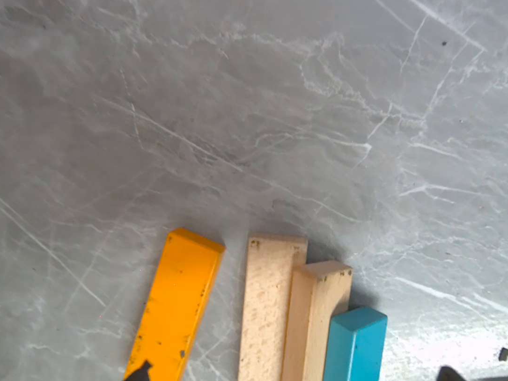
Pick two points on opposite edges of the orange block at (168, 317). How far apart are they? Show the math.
Physical size ≈ 2.9 cm
Edge pixels: (144, 310), (198, 327)
Size in pixels = sqrt((198 - 144)^2 + (327 - 310)^2) = 57 px
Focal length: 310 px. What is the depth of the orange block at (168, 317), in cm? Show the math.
Distance = focal length * physical size / size in pixels = 310 * 2.9 / 57 = 15.8 cm
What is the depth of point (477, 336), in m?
0.166
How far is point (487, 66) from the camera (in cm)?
15.3
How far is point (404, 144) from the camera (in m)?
0.160
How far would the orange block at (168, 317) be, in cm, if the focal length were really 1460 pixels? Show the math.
Distance = focal length * physical size / size in pixels = 1460 * 2.9 / 57 = 74.3 cm
